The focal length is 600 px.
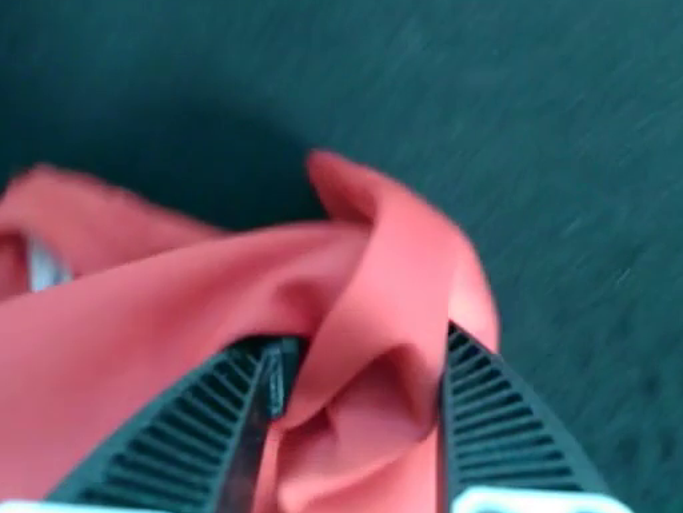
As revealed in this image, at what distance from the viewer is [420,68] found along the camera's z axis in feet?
0.544

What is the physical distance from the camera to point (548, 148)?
6.01 inches

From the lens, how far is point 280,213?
17.5 cm

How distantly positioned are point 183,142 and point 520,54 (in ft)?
0.335

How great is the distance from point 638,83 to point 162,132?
0.136 metres

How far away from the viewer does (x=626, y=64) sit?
14.9 cm

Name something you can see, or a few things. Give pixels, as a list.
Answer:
- red shirt (111, 329)

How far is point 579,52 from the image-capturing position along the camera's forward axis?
0.153m

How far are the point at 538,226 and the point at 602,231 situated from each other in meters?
0.015

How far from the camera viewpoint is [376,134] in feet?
0.550

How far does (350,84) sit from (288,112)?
20mm

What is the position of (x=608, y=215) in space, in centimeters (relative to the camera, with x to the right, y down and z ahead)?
(6.6, -1.0, 14.6)

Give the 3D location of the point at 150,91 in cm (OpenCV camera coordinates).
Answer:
(-6.1, -5.2, 19.3)

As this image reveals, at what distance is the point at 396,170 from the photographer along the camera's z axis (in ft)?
0.543

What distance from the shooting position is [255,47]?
181 millimetres
